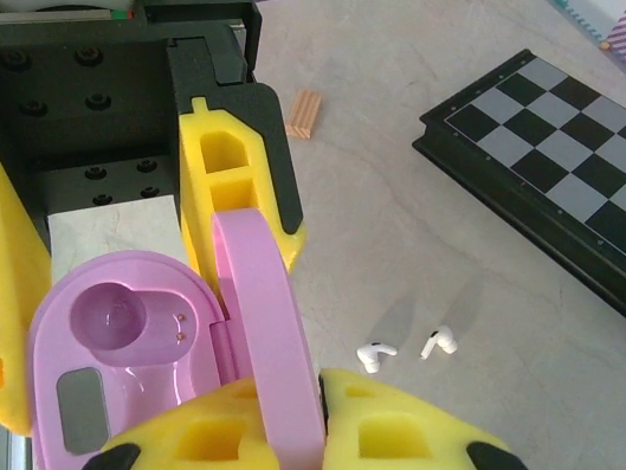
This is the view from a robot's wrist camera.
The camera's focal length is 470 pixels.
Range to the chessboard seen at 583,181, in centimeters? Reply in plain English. In this image, the depth of the chessboard seen at 583,181 is roughly 43.5 centimeters.
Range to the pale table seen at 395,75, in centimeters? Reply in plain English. In this image, the depth of the pale table seen at 395,75 is roughly 56.7 centimeters.
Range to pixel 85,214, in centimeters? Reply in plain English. In this image, the depth of pixel 85,214 is roughly 44.7 centimeters.
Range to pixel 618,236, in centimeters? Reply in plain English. In this image, the depth of pixel 618,236 is roughly 40.4 centimeters.
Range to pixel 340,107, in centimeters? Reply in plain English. In this image, the depth of pixel 340,107 is roughly 53.6 centimeters.
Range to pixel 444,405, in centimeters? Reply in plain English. In this image, the depth of pixel 444,405 is roughly 36.6 centimeters.
